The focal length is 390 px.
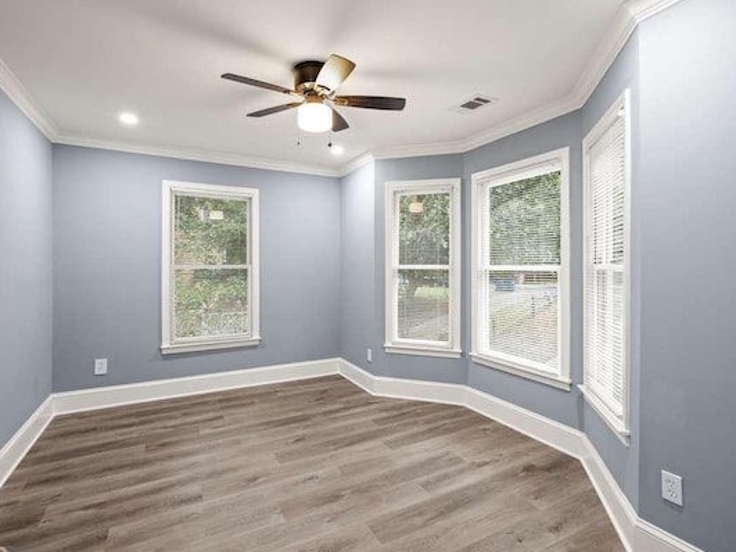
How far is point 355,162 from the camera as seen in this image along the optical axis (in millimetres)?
4686

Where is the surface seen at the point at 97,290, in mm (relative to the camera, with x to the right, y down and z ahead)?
(-2684, 147, 3895)

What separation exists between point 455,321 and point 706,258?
2462mm

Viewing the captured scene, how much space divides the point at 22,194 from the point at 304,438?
287cm

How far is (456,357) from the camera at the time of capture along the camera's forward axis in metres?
3.99

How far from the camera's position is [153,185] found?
4.12m

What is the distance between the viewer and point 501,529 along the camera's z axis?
2.10m

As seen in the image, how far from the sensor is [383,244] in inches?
169

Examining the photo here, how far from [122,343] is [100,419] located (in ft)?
2.45

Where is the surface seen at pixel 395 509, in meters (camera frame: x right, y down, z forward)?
(0.16, 1.37, 2.27)

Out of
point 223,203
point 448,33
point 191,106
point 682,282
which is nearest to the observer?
point 682,282

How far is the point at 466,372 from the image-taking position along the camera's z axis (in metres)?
3.96

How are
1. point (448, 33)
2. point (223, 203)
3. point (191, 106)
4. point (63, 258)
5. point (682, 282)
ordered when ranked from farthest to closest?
point (223, 203), point (63, 258), point (191, 106), point (448, 33), point (682, 282)

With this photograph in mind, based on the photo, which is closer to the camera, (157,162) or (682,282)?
(682,282)

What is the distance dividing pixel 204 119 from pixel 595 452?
13.0 ft

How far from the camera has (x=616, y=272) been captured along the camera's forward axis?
2355 mm

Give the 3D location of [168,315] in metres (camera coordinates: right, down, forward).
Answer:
(-2.13, 0.42, 4.18)

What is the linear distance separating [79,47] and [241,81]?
3.29ft

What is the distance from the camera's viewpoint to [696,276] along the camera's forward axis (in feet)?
5.47

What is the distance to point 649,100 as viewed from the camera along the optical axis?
1.83 meters

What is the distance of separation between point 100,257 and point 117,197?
0.62m

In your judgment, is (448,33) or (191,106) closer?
(448,33)

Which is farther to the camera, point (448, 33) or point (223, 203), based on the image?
point (223, 203)
